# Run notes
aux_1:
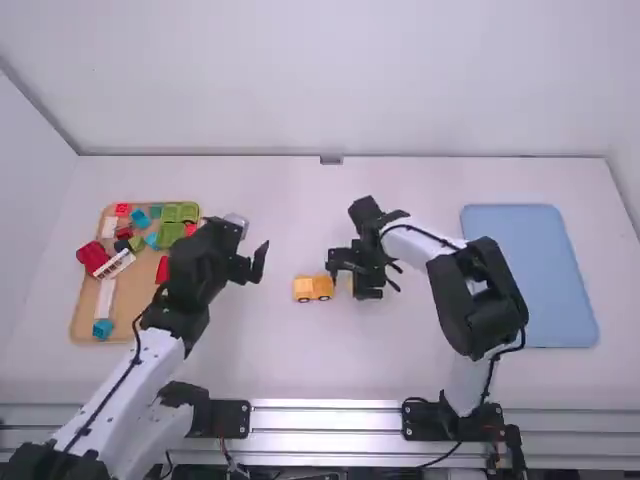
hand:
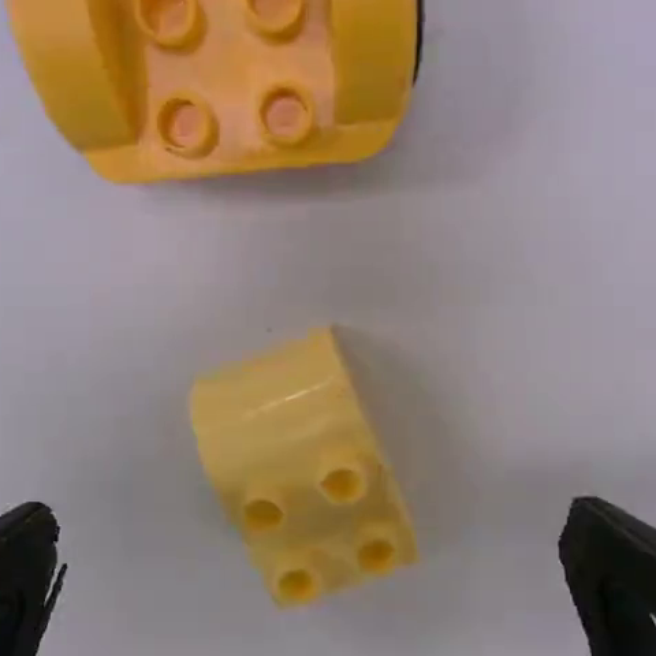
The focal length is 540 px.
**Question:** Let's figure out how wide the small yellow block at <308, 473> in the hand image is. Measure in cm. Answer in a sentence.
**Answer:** Measured across, the small yellow block at <308, 473> in the hand image comes to 3.0 centimeters.

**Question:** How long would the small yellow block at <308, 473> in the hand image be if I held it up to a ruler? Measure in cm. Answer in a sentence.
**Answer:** The length of the small yellow block at <308, 473> in the hand image is about 4.8 centimeters.

